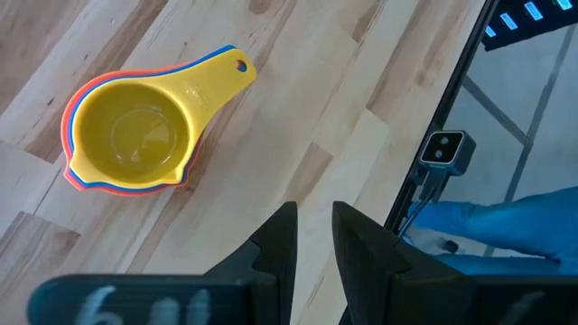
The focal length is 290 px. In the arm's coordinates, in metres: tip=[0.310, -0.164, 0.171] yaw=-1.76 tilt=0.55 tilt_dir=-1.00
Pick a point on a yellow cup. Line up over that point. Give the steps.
Yellow cup: at (139, 114)
Going straight down, the gripper lands at: (224, 188)
Gap right in the image ≈ -0.070 m
Gap up in the image ≈ 0.059 m
Image right, in the arm's axes = (cos(yaw), sin(yaw)) = (cos(-1.76), sin(-1.76)) = (-0.188, -0.982)
Image up, in the arm's axes = (-sin(yaw), cos(yaw)) = (0.982, -0.188)
Move = gap right × image right + gap up × image up = -0.070 × (-0.188, -0.982) + 0.059 × (0.982, -0.188) = (0.071, 0.058) m
New position = tip + move = (0.310, -0.164) + (0.071, 0.058) = (0.381, -0.106) m
Length of the move = √(0.071² + 0.058²) = 0.092 m
Already lined up (within 0.02 m)? 0.092 ≥ 0.02, so no
